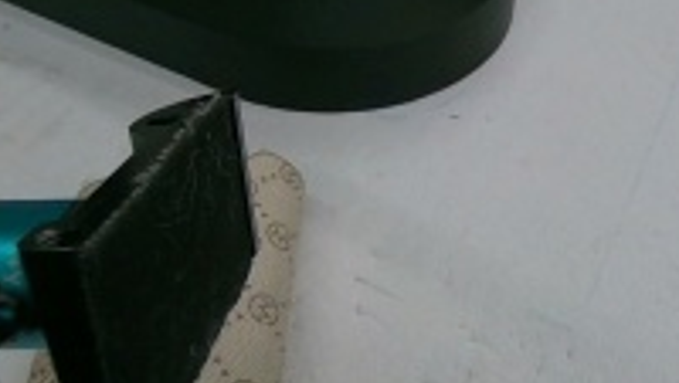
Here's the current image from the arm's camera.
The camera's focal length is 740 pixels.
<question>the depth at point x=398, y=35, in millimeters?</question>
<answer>301 mm</answer>
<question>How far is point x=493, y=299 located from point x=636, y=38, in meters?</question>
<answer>0.148 m</answer>
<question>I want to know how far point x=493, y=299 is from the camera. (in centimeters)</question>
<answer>21.6 cm</answer>
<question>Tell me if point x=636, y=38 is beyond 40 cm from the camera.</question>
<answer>no</answer>
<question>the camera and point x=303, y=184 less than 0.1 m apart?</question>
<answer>no</answer>
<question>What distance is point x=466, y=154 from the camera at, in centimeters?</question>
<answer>25.6 cm</answer>
